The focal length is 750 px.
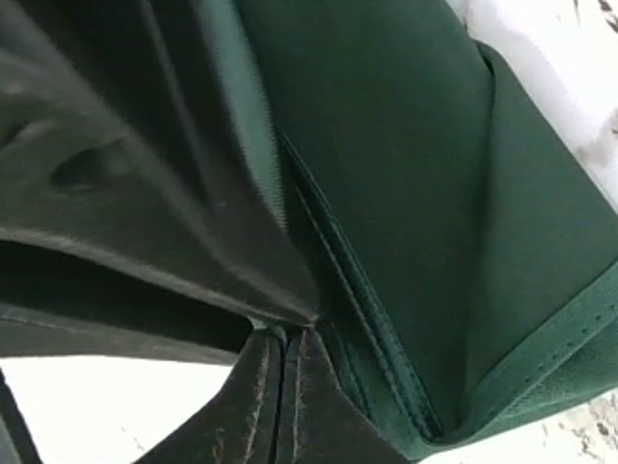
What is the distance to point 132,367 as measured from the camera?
269mm

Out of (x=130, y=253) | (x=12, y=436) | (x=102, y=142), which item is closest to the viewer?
(x=102, y=142)

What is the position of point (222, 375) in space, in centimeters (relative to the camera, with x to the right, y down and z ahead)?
(-2.8, 4.7, 24.3)

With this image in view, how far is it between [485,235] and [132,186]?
9.0 centimetres

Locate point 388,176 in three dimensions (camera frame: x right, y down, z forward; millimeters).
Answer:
(17, -12, 161)

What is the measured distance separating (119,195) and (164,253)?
18mm

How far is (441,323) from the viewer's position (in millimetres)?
159

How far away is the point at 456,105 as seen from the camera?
0.159 m

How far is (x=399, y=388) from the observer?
15.8 centimetres

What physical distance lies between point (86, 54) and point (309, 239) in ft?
0.223

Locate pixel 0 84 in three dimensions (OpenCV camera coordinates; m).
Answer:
(-0.023, -0.011, 0.056)

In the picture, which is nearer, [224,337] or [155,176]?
[155,176]

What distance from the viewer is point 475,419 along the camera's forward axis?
156 millimetres

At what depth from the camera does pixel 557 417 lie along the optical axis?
18.0 cm

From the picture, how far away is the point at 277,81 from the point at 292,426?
89 millimetres

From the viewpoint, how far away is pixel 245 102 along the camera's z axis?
0.512ft

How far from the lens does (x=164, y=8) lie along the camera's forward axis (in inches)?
4.75

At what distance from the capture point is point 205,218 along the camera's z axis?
108 millimetres

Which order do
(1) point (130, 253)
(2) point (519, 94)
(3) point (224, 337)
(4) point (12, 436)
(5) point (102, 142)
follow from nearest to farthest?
(5) point (102, 142), (1) point (130, 253), (3) point (224, 337), (2) point (519, 94), (4) point (12, 436)

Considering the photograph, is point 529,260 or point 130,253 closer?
point 130,253

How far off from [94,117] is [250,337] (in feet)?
0.264

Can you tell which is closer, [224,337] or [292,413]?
[292,413]

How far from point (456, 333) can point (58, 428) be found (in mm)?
208
